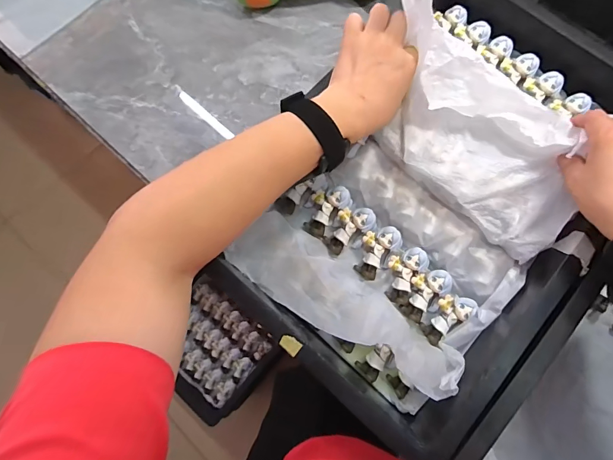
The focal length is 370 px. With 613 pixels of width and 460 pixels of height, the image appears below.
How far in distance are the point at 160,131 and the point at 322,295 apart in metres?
0.305

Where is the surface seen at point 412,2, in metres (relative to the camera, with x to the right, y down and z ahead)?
(0.100, -0.212, 0.336)

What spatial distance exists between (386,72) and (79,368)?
309mm

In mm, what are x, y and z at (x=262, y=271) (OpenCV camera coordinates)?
(-44, 43, 389)

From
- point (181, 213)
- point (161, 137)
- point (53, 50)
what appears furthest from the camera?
point (53, 50)

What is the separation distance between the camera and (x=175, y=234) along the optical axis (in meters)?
0.263

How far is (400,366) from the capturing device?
1.070 ft

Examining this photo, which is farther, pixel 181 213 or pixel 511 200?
pixel 511 200

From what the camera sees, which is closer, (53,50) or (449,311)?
(449,311)

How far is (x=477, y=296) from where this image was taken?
1.207 feet

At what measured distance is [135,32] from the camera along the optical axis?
1.777 feet

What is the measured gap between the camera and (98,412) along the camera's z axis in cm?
20.9

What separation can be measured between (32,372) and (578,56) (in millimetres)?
560

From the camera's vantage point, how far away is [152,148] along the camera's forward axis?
0.496m

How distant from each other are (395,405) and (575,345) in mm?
199

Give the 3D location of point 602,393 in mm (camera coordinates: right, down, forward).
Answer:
(303, 168, 347)

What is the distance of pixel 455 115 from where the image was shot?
1.260 ft

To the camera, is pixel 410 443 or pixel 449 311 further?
pixel 449 311

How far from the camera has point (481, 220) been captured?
0.365 meters

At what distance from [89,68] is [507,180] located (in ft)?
1.805

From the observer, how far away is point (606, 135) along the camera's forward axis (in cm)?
28.5

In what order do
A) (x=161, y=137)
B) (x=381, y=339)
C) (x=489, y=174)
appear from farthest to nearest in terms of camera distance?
1. (x=161, y=137)
2. (x=489, y=174)
3. (x=381, y=339)

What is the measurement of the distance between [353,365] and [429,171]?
0.216m
